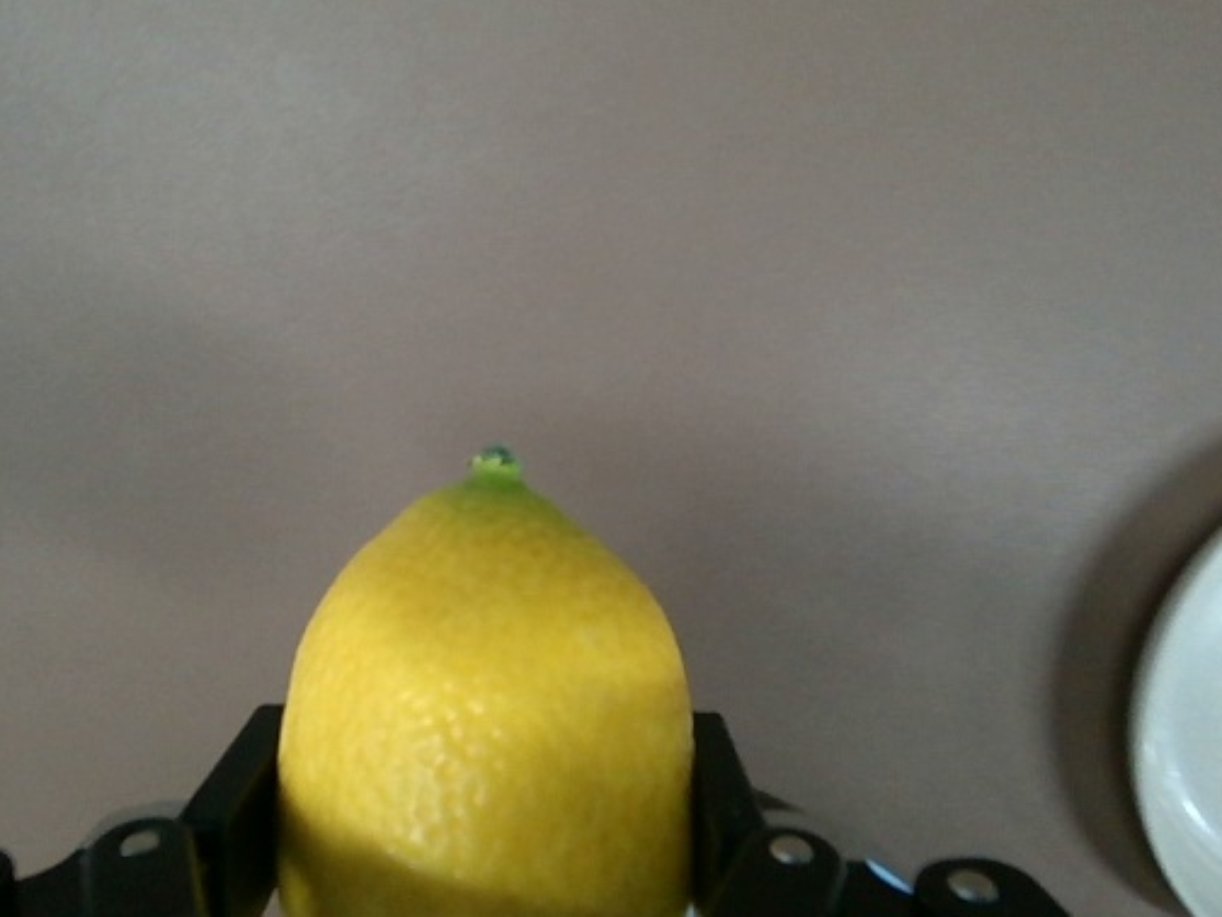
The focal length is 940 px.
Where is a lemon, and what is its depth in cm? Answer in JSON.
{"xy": [483, 753], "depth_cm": 12.2}
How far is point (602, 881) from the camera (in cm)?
12.2
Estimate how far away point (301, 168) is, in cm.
29.3
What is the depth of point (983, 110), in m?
0.299
